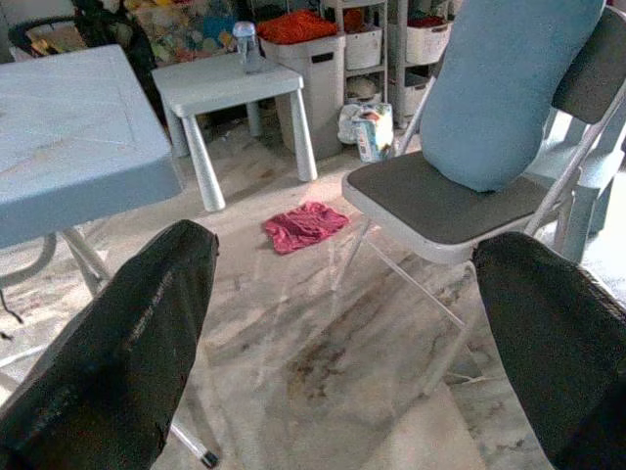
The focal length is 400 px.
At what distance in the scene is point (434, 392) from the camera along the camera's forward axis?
89.9 centimetres

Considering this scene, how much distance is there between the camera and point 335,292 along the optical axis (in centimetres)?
116.0

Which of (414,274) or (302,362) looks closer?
(302,362)

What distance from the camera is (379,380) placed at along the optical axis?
93.1 centimetres

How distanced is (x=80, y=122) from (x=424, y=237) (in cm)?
55.8

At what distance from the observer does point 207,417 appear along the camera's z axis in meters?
0.899

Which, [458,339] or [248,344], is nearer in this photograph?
[458,339]

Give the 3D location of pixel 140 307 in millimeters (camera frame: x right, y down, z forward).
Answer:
(-28, 13, 65)

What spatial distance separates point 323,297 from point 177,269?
3.573ft

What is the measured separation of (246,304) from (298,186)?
2.115 ft

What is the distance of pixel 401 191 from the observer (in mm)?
848

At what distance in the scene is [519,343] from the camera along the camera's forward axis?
84 millimetres

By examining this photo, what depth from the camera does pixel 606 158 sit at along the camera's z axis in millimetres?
1132

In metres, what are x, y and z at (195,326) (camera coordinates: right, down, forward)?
(-0.026, 0.021, 0.088)

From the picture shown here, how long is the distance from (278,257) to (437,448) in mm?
717

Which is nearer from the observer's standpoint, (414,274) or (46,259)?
(46,259)

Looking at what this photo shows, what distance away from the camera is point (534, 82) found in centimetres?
70.6

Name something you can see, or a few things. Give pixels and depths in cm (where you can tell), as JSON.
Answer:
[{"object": "small white table", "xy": [225, 84]}, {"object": "red rag", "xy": [304, 224], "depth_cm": 142.7}]
